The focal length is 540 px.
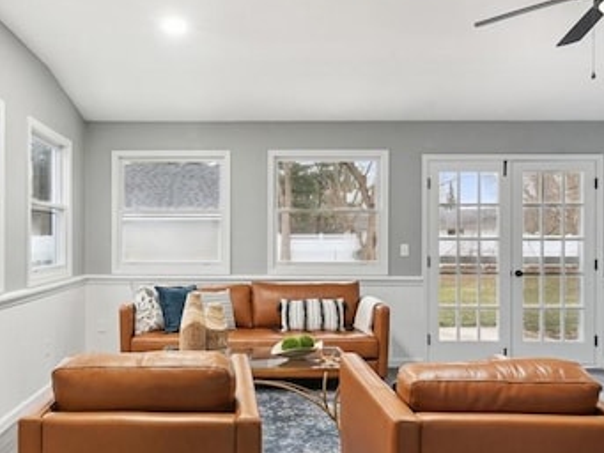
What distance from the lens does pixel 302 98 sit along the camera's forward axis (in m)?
4.99

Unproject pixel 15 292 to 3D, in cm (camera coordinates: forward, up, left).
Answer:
(334, -44, 192)

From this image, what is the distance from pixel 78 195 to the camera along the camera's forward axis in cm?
494

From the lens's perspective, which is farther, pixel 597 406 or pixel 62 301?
pixel 62 301

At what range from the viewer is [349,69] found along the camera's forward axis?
4500mm

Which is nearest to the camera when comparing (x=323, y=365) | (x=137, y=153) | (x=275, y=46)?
(x=323, y=365)

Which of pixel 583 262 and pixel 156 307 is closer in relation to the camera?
pixel 156 307

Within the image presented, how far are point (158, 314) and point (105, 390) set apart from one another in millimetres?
2983

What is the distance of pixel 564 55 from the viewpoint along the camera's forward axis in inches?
177

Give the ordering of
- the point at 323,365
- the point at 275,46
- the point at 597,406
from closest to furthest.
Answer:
the point at 597,406 → the point at 323,365 → the point at 275,46

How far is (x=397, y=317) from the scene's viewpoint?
5.53 m

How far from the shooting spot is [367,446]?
76.2 inches

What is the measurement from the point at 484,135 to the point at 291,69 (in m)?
2.26

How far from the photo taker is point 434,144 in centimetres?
564

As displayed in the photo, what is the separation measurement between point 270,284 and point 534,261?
257cm

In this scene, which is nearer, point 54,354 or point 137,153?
point 54,354

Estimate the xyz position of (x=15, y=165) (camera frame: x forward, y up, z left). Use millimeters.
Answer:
(3397, 417, 1939)

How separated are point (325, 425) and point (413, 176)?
287 centimetres

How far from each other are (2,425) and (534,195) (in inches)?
200

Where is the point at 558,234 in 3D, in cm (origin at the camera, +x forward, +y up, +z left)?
(572, -9, -242)

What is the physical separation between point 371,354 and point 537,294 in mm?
2079

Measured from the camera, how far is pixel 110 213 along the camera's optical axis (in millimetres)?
5209

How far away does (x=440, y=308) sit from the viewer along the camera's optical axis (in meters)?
5.58
